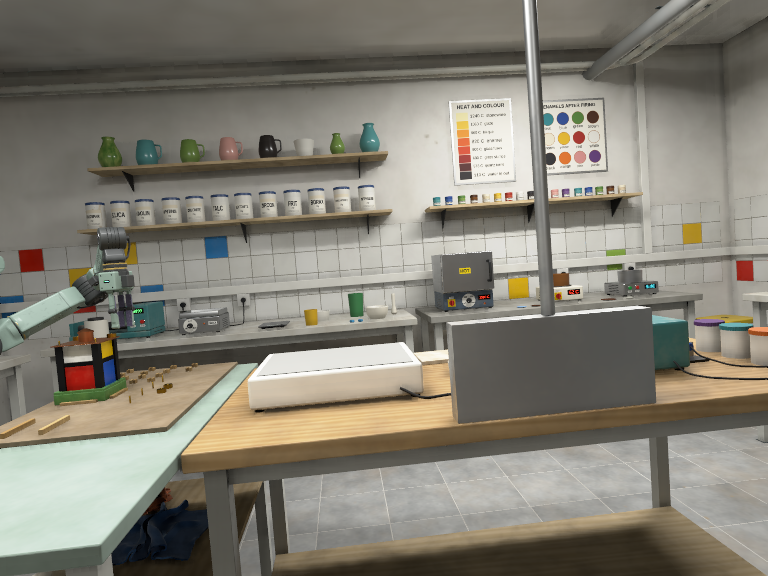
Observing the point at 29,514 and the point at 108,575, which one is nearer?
the point at 108,575

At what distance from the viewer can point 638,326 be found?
1.004 m

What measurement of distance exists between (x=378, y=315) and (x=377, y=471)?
90.2 centimetres

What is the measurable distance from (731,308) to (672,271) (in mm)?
559

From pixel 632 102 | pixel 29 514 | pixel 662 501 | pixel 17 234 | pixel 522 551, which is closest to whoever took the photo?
pixel 29 514

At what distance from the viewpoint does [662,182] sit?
3607 millimetres

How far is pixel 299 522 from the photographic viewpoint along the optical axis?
231.9 centimetres

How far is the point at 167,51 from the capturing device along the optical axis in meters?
3.068

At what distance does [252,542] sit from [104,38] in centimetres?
286.4

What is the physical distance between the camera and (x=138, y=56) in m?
3.105

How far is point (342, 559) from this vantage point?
162.8 cm

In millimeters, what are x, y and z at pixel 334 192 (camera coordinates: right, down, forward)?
(-329, -634, 3249)

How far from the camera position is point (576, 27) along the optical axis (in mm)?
3168

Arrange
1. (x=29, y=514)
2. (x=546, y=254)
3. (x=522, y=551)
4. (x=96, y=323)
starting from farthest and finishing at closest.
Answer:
(x=96, y=323) → (x=522, y=551) → (x=546, y=254) → (x=29, y=514)

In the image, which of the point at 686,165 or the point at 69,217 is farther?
the point at 686,165

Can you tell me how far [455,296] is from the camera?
306.1 cm

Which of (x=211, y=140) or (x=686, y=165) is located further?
(x=686, y=165)

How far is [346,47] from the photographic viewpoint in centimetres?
320.3

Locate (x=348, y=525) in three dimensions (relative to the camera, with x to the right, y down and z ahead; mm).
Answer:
(-164, 1096, 2259)

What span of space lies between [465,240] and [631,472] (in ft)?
5.754

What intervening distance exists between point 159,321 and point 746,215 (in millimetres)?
4086

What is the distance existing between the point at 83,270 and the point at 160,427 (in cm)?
270.9

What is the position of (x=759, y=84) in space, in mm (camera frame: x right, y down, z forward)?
(2547, -1381, 3320)
